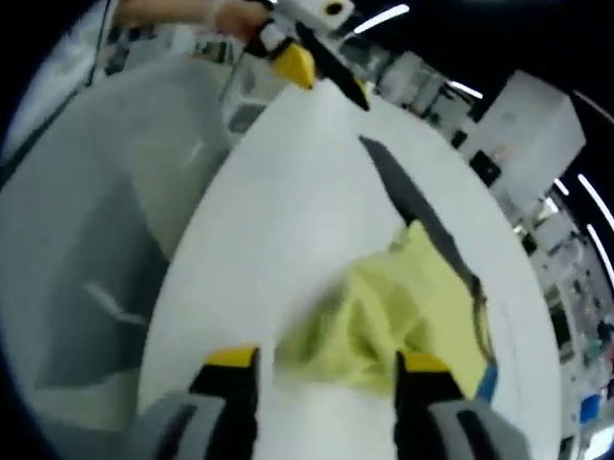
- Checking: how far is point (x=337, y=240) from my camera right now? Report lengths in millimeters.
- I'd estimate 259 mm.
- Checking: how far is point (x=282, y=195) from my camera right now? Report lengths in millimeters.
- I'd estimate 280 mm.
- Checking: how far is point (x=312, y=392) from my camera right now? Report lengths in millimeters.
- I'd estimate 141 mm.
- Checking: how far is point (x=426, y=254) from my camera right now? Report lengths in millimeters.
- I'd estimate 290 mm.
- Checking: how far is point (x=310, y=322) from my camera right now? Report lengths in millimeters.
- I'd estimate 178 mm.
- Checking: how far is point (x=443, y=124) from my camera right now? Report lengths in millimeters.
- I'd estimate 4452 mm.
